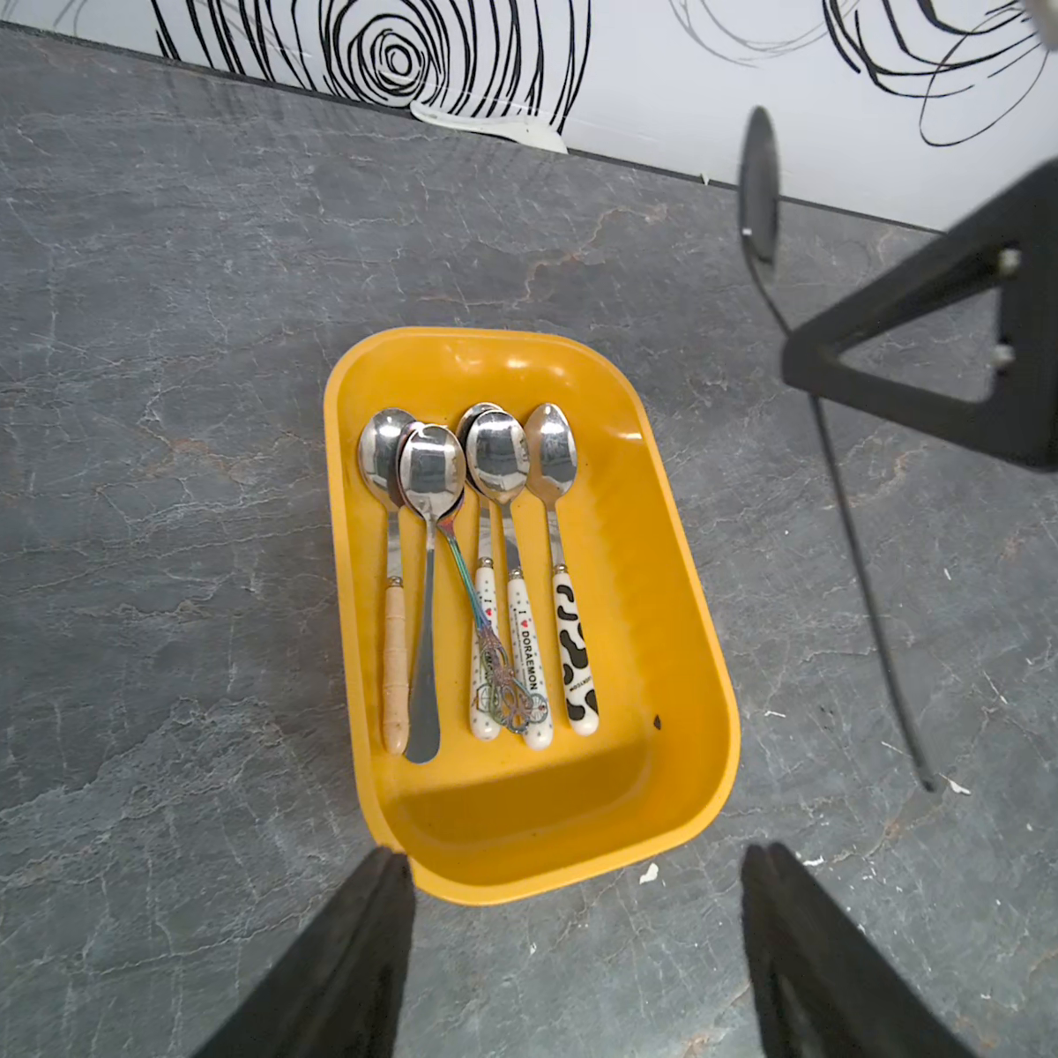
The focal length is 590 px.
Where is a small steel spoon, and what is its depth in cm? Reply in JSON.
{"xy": [431, 457], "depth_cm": 31.9}
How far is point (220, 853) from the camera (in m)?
0.243
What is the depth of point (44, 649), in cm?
25.2
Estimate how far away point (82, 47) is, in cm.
39.0
